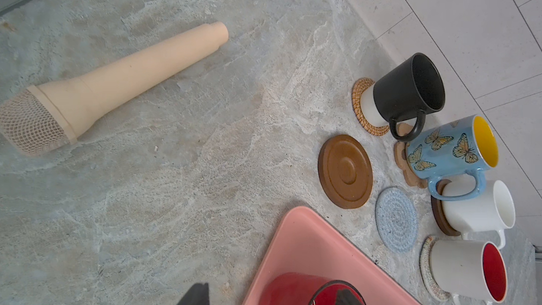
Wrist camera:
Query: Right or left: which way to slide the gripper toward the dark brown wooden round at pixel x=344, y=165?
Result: right
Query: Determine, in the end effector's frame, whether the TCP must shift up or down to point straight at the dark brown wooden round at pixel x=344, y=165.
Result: down
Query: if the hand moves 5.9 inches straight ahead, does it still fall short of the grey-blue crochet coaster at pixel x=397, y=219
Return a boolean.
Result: true
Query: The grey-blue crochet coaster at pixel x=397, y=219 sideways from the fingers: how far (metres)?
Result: right: 0.222 metres
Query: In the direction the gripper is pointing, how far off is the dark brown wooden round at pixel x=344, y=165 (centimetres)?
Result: around 28.5 centimetres
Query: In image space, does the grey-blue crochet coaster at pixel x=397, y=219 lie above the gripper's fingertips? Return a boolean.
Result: true
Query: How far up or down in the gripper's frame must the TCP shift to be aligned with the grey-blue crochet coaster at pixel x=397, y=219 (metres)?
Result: down: 0.206 metres
